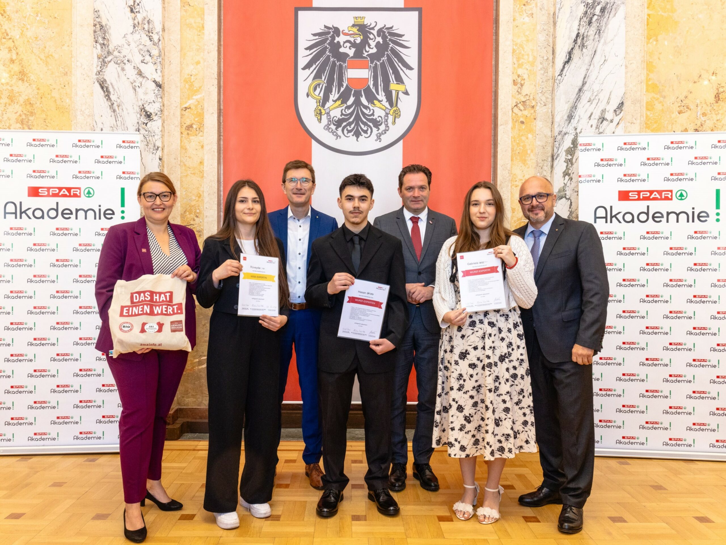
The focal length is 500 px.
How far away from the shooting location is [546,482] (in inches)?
120

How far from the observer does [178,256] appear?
279cm

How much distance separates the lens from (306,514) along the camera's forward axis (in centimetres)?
287

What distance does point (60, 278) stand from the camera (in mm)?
3863

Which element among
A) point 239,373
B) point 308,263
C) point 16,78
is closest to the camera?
point 239,373

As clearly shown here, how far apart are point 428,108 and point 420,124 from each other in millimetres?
165

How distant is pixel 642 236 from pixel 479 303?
2081 millimetres

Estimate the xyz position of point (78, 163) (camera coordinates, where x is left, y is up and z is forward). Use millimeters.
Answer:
(2213, 847, 3879)

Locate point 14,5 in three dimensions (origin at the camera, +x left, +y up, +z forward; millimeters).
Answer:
(2997, 2292, 4285)

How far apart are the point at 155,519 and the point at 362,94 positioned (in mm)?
3630

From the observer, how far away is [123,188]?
392 cm

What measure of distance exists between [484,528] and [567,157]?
309 centimetres

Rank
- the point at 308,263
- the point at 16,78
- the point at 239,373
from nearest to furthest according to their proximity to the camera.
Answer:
the point at 239,373, the point at 308,263, the point at 16,78

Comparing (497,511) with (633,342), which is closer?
(497,511)

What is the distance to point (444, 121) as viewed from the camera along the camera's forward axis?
14.9 feet

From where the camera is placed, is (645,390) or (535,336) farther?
(645,390)

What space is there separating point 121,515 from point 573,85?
15.3 ft

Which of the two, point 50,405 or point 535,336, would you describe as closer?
point 535,336

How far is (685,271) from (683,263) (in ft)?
0.22

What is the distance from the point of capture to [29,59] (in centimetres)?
430

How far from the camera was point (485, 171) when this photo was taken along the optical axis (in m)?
4.57

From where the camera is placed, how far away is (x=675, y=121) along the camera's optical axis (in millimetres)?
4375

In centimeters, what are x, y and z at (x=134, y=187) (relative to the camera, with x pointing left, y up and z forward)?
(181, 67, 394)
